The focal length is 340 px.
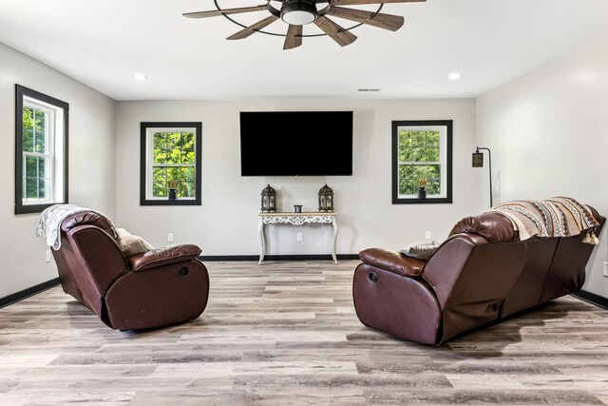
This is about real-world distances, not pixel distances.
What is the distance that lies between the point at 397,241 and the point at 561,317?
2.72 metres

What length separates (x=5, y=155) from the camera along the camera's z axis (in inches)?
134

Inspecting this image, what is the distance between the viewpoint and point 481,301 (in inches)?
91.7

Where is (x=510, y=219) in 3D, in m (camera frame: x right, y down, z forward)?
(1.31, 0.10, 2.15)

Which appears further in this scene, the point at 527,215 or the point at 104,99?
the point at 104,99

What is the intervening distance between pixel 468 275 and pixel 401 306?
0.51 meters

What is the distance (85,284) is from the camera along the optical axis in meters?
2.65

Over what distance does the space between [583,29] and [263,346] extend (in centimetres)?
393

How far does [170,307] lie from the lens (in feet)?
8.88

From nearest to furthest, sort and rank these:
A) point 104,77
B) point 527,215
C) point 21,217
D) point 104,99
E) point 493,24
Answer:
point 527,215, point 493,24, point 21,217, point 104,77, point 104,99

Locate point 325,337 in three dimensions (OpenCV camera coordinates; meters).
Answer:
(0.16, 1.02, 2.59)

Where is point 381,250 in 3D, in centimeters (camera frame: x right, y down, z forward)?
(58, 36, 256)

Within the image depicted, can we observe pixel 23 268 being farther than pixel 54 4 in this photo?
Yes

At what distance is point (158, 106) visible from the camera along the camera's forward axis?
5500 mm

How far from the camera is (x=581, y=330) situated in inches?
106

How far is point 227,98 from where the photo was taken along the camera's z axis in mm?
5398

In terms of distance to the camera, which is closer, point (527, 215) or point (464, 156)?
point (527, 215)

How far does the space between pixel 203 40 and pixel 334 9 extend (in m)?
1.69

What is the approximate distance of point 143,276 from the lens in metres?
2.58

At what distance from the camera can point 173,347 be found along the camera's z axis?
95.0 inches

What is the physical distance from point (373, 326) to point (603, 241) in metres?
2.50

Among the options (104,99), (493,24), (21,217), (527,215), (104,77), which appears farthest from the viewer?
(104,99)

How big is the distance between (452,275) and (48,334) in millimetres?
3014
